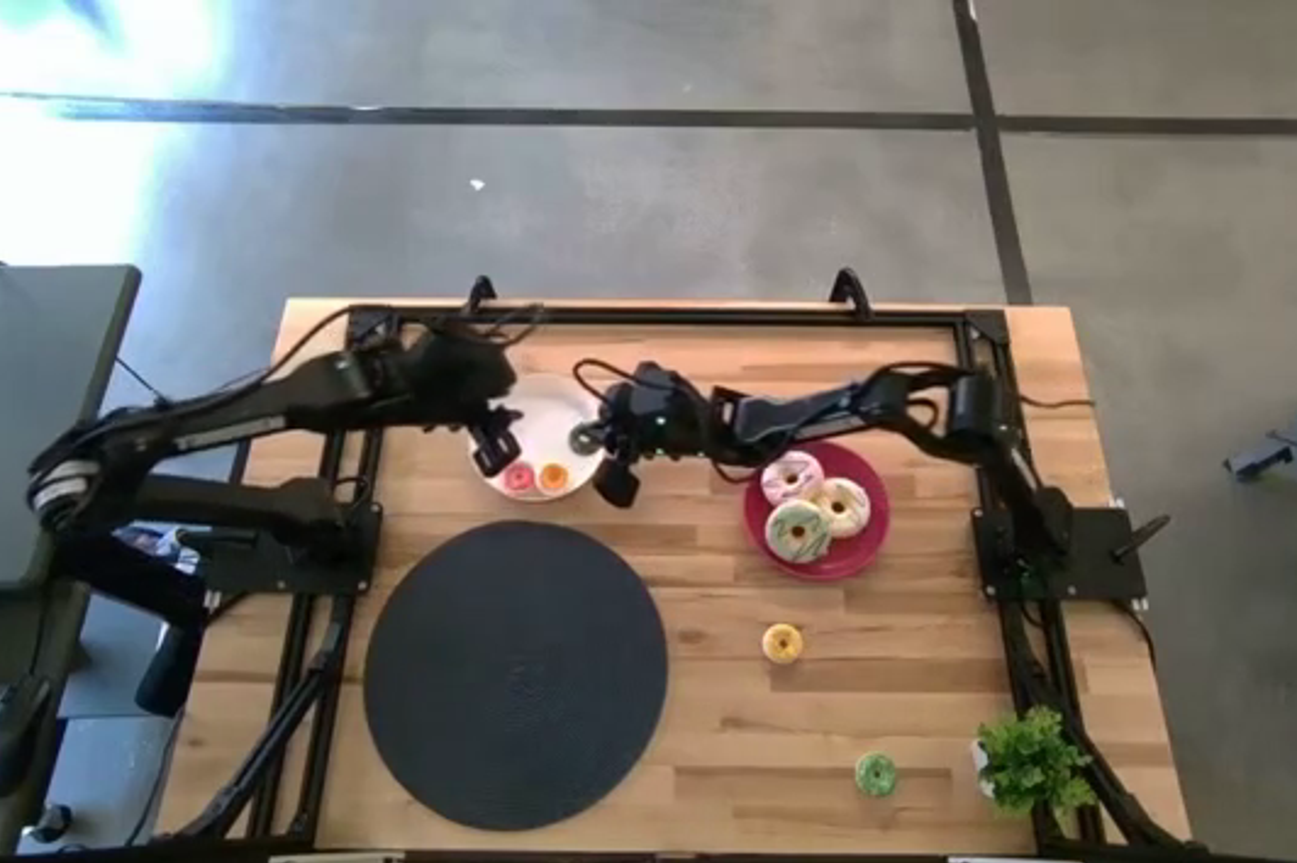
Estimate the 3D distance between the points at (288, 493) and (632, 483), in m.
0.403
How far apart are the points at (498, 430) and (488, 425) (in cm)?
3.3
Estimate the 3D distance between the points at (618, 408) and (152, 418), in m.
0.465
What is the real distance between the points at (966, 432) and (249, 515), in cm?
74.8
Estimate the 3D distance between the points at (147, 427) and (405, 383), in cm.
22.2
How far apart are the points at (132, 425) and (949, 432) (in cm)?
74.1
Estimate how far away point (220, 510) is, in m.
0.809
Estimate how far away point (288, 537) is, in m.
0.899
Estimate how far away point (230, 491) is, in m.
0.833
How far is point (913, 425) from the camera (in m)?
0.747
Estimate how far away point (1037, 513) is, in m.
0.870
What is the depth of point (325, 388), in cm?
74.0
